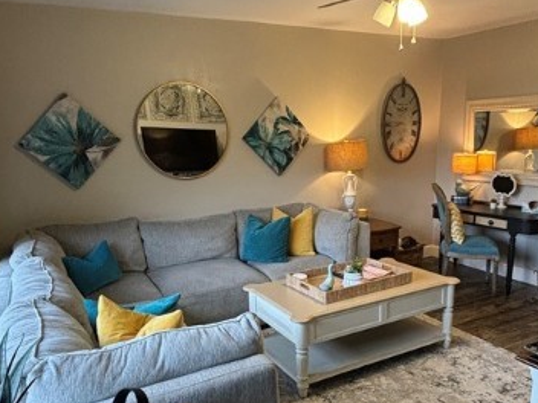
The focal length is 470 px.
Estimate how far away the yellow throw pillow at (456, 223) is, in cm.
420.3
